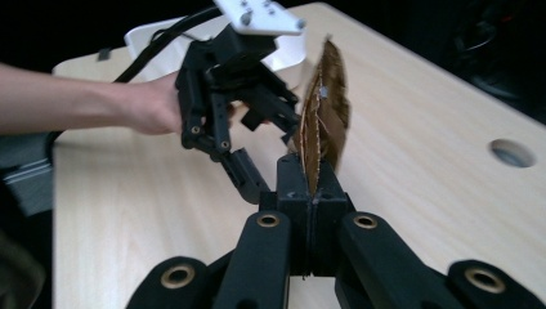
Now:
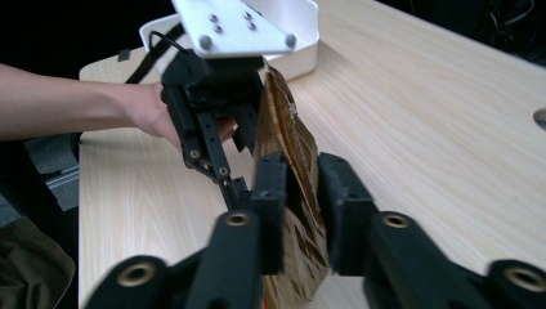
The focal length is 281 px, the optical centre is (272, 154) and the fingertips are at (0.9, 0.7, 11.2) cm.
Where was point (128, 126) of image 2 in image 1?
[117, 125]
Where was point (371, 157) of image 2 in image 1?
[349, 177]
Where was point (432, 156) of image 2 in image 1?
[402, 178]
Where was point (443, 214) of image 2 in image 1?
[411, 233]
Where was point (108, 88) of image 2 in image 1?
[100, 86]
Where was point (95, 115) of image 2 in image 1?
[85, 112]
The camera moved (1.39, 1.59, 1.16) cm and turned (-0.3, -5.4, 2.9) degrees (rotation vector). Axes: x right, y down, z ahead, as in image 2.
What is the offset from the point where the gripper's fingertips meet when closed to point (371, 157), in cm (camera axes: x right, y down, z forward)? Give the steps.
Match in image 1: (349, 177)
Lens distortion: small
Without the rotation = (349, 177) rotated by (0.3, 5.4, -2.9) degrees = (379, 171)
Disparity in y = 171 - 157 = 14 px
Pixels from centre = 171 - 154 = 17 px
Depth = (focal length * move down - pixels from centre * move ahead) / disparity = (281 * 1.59 - 17 * 1.16) / 14 = (446.79 - 19.72) / 14 = 427.07 / 14 = 30.5 cm
Right of the camera = (x - centre x) * depth / focal length = (371 - 272) * 30.5 / 281 = 10.7 cm
Down from the camera = (y - centre y) * depth / focal length = (157 - 154) * 30.5 / 281 = 0.3 cm
From the fingertips = (right, down, depth) - fingertips = (10.7, 0.3, 30.5) - (0.9, 0.7, 11.2) = (9.8, -0.4, 19.3) cm
Is that point where the fingertips would close? no
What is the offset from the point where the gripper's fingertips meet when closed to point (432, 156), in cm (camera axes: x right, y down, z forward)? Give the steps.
Match in image 1: (402, 178)
Lens distortion: small
Without the rotation = (402, 178) rotated by (0.3, 5.4, -2.9) degrees = (437, 170)
Disparity in y = 170 - 156 = 14 px
Pixels from centre = 170 - 154 = 16 px
Depth = (focal length * move down - pixels from centre * move ahead) / disparity = (281 * 1.59 - 16 * 1.16) / 14 = (446.79 - 18.56) / 14 = 428.23 / 14 = 30.6 cm
Right of the camera = (x - centre x) * depth / focal length = (432 - 272) * 30.6 / 281 = 17.4 cm
Down from the camera = (y - centre y) * depth / focal length = (156 - 154) * 30.6 / 281 = 0.2 cm
From the fingertips = (right, down, depth) - fingertips = (17.4, 0.2, 30.6) - (0.9, 0.7, 11.2) = (16.5, -0.5, 19.4) cm
Is that point where the fingertips would close? no
